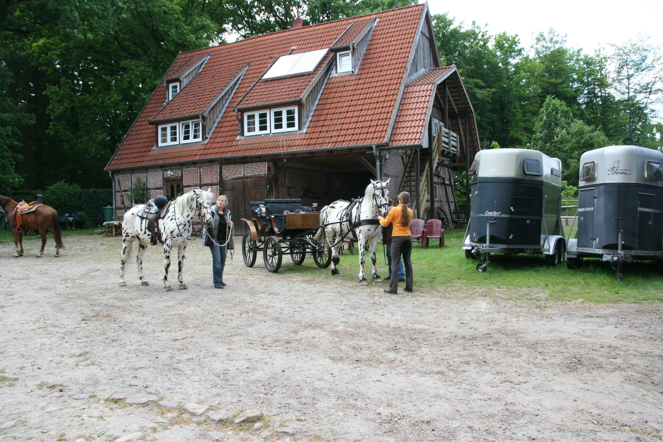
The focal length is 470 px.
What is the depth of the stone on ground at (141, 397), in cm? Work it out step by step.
Edges: (126, 398), (158, 398)
Real span ≈ 27.2 cm
Apparent span = 158 - 126 = 32 px
Depth = focal length · real span / apparent span = 470 · 27.2 / 32 = 399.5 cm
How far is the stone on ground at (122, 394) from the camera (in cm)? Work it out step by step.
Edges: (111, 395), (135, 393)
Real span ≈ 21.1 cm
Apparent span = √((135 - 111)² + (395 - 393)²) = 24 px
Depth = focal length · real span / apparent span = 470 · 21.1 / 24 = 413.2 cm
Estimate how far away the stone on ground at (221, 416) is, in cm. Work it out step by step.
Edges: (210, 419), (230, 411)
Real span ≈ 16.4 cm
Apparent span = √((230 - 210)² + (419 - 411)²) = 22 px
Depth = focal length · real span / apparent span = 470 · 16.4 / 22 = 350.4 cm
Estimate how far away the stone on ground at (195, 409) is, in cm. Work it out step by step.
Edges: (183, 406), (204, 411)
Real span ≈ 17.7 cm
Apparent span = √((204 - 183)² + (411 - 406)²) = 22 px
Depth = focal length · real span / apparent span = 470 · 17.7 / 22 = 378.1 cm
